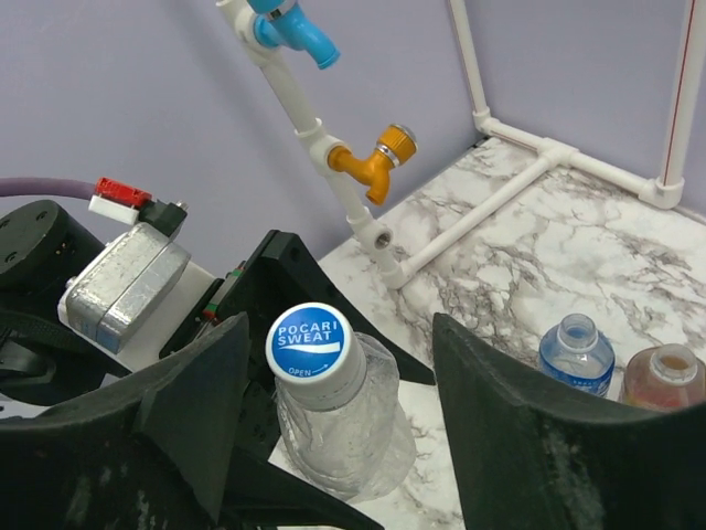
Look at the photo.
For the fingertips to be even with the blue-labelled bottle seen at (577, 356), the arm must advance 3.8 inches.
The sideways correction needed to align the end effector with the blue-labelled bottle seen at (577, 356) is 7.7 inches to the right.
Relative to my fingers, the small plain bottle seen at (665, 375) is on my right.
